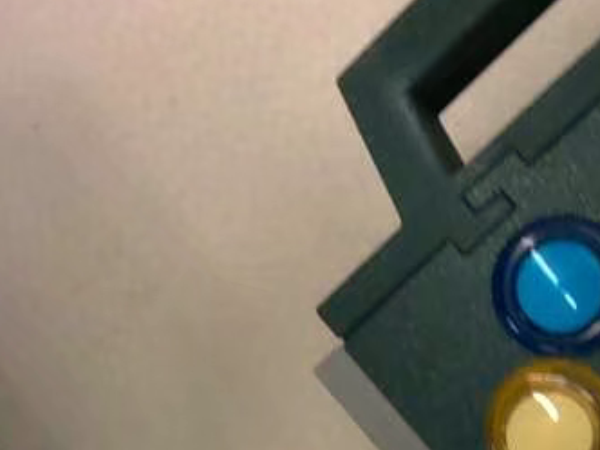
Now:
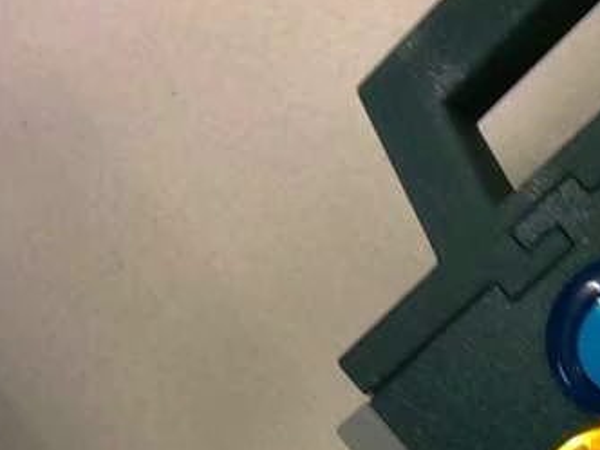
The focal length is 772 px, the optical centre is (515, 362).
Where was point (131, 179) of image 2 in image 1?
[130, 176]
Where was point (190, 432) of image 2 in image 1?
[178, 407]
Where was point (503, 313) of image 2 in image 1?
[456, 266]
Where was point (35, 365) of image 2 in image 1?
[35, 347]
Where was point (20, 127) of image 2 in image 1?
[30, 129]
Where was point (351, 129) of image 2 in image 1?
[329, 127]
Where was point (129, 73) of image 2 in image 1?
[131, 82]
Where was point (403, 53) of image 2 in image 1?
[375, 51]
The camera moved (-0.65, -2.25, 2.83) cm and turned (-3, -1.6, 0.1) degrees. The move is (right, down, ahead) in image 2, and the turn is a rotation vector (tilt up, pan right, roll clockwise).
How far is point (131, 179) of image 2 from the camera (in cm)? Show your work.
In image 1: (130, 176)
Lens distortion: small
With the camera's turn undone = (130, 176) rotated by (3, 1.6, -0.1) degrees = (151, 136)
Disparity in y = 136 − 179 = -43 px
Pixels from centre = 136 − 362 = -226 px
Depth = (focal length × move down − pixels from centre × move ahead) / disparity = (772 × (-2.25) − (-226) × 2.83) / (-43) = (-1737 − (-639.58)) / (-43) = -1097.42 / (-43) = 25.5 cm
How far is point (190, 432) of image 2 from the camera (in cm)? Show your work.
In image 1: (178, 407)
Lens distortion: small
With the camera's turn undone = (178, 407) rotated by (3, 1.6, -0.1) degrees = (204, 367)
Disparity in y = 367 − 432 = -65 px
Pixels from centre = 367 − 362 = 5 px
Depth = (focal length × move down − pixels from centre × move ahead) / disparity = (772 × (-2.25) − 5 × 2.83) / (-65) = (-1737 − 14.15) / (-65) = -1751.15 / (-65) = 26.9 cm
